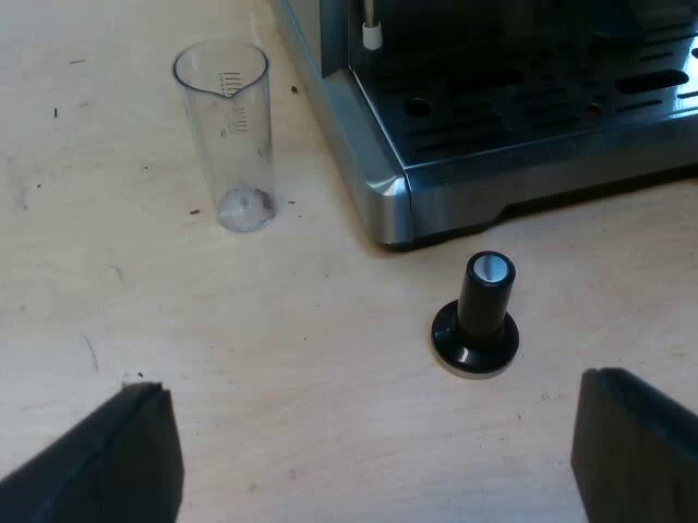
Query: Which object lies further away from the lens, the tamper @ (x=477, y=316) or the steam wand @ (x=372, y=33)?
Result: the steam wand
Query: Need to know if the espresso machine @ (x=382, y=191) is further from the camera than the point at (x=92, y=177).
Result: nope
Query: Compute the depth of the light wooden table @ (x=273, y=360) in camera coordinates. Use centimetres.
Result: 37.4 cm
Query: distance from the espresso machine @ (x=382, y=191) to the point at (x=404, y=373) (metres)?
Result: 0.108 m
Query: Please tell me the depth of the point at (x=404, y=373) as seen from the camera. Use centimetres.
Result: 37.0 cm
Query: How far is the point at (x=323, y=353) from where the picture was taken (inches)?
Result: 14.9 in
